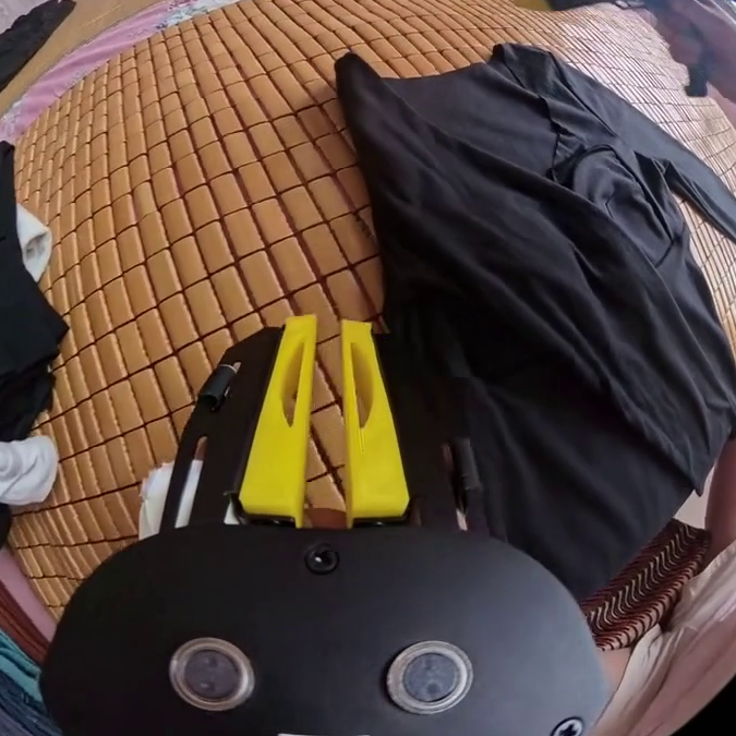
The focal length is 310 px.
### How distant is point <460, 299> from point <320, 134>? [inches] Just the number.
7.4

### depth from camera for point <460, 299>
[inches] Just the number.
7.8

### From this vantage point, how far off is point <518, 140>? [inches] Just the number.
8.9

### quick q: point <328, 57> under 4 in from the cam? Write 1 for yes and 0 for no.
0

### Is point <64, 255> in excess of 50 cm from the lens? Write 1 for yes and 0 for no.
0

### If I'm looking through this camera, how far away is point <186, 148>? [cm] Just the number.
20.1

